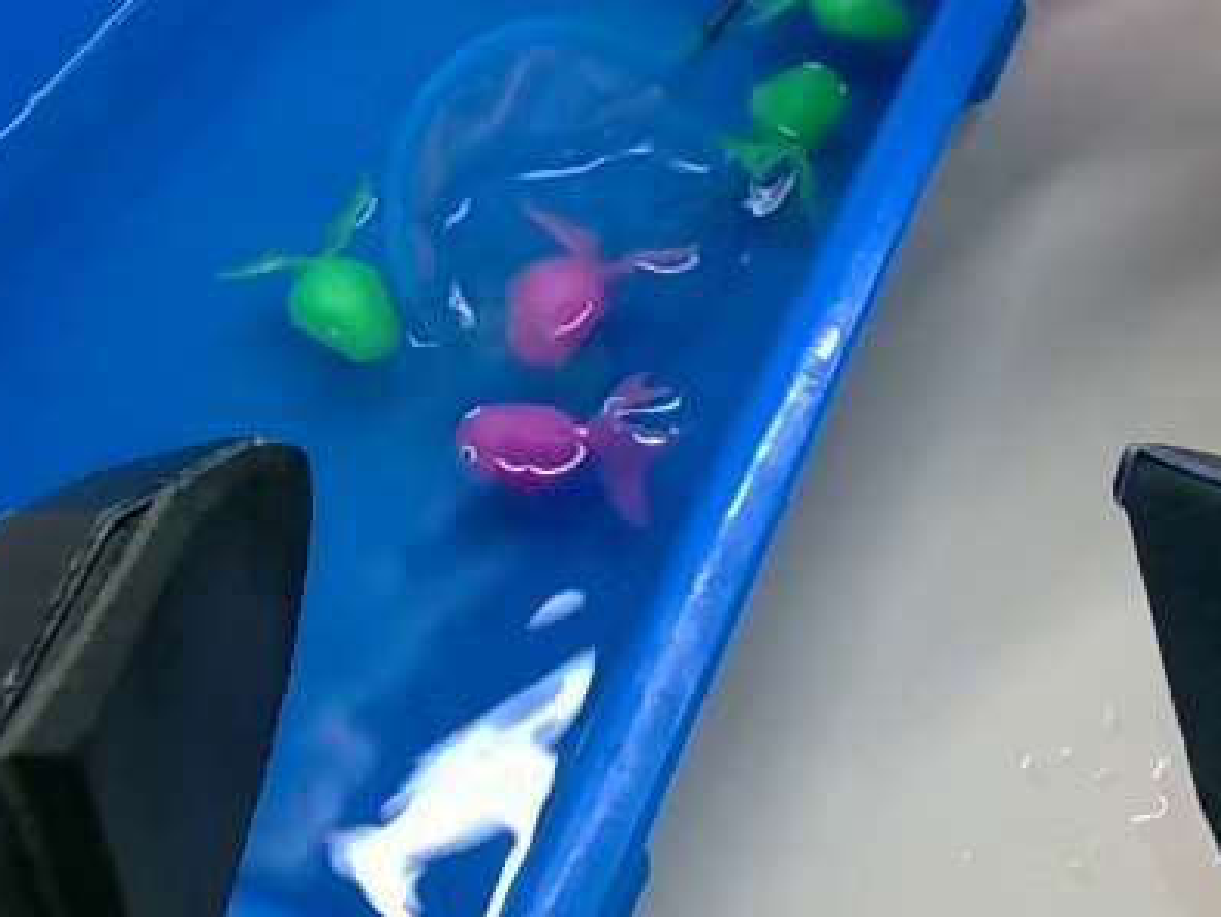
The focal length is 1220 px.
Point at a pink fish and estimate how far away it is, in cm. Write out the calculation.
Location: (519, 444)
Edge pixels: (476, 407), (659, 455)
Size in pixels = sqrt((659 - 476)^2 + (455 - 407)^2) = 189 px
Actual size ≈ 3.2 cm
Depth = focal length * actual size / size in pixels = 1220 * 3.2 / 189 = 20.7 cm
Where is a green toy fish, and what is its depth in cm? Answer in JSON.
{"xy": [339, 298], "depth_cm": 20.1}
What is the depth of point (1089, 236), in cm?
25.7
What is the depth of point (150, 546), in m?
0.068
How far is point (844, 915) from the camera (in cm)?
18.9
